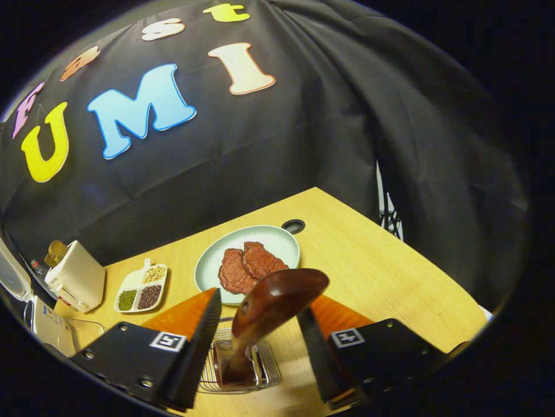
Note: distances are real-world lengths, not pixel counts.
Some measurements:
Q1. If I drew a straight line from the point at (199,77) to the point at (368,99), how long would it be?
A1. around 55.7 centimetres

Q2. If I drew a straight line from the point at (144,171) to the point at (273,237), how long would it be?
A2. around 45.5 centimetres

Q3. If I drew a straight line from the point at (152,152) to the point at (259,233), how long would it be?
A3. around 43.0 centimetres

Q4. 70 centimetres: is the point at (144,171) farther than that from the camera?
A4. no

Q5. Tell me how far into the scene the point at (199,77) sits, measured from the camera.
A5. around 41.4 centimetres

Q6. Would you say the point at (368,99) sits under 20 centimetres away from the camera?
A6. no

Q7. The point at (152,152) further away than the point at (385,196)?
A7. no

